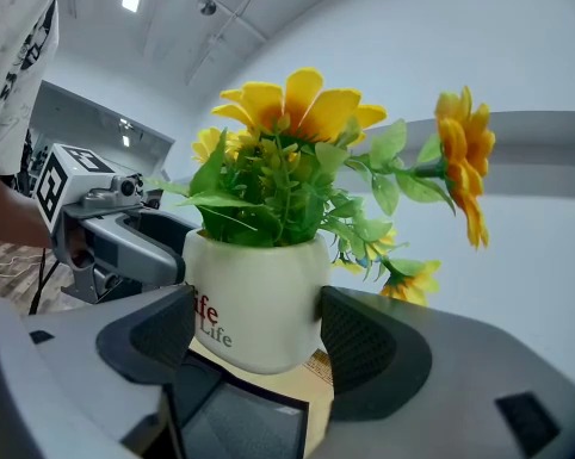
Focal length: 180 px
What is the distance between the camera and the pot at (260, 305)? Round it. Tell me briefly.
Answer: Seen from the camera, the pot at (260, 305) lies at a depth of 8 centimeters.
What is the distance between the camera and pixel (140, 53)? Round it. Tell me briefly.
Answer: Seen from the camera, pixel (140, 53) lies at a depth of 144 centimeters.
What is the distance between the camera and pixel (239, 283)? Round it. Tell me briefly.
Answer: Seen from the camera, pixel (239, 283) lies at a depth of 8 centimeters.
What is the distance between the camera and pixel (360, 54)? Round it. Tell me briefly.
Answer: Seen from the camera, pixel (360, 54) lies at a depth of 57 centimeters.
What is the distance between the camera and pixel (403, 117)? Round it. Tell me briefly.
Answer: Seen from the camera, pixel (403, 117) lies at a depth of 44 centimeters.
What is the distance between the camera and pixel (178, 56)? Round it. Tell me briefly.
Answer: Seen from the camera, pixel (178, 56) lies at a depth of 165 centimeters.
